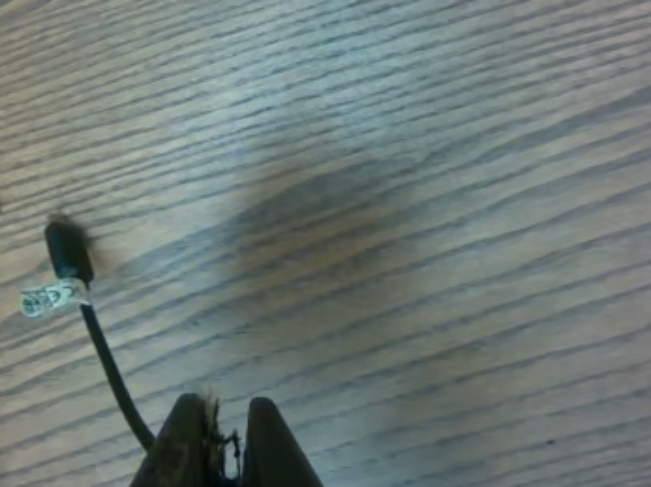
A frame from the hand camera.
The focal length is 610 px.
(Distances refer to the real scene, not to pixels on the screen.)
Length of the straight line joining point <513, 130> and point <415, 366>?
8.1 cm

What distance separates point <42, 250> from the camera?
20.0 cm

Measure point <364, 341> to point <42, 250>, straight line.
11.4 cm

Could you work out the distance between point <164, 148> and point <408, 291>?
9.2 cm

At what distance from the camera does point <396, 364> appear?
20.6 cm

